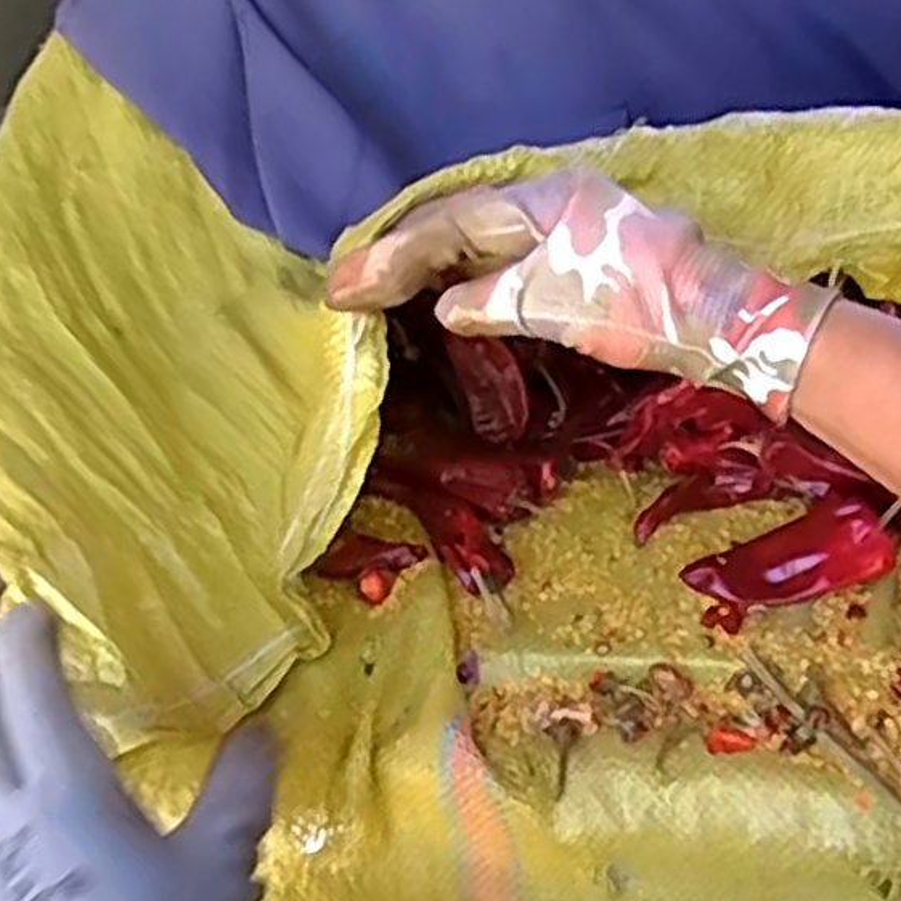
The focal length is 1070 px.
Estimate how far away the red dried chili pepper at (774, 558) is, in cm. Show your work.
Edge pixels: (700, 593), (870, 508)
Real size ≈ 8.8 cm
Size in the image = √((870 - 700)² + (593 - 508)²) = 190 px
Depth = focal length · real size / size in the image = 1070 · 8.8 / 190 = 49.6 cm
